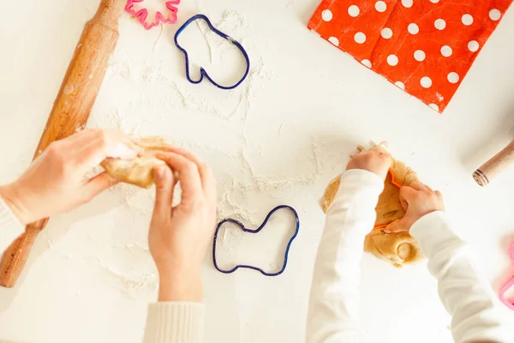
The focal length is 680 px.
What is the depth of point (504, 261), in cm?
80.4
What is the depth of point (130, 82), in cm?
76.9
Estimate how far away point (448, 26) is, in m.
0.780
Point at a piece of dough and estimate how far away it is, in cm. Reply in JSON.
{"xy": [386, 216], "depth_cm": 76.9}
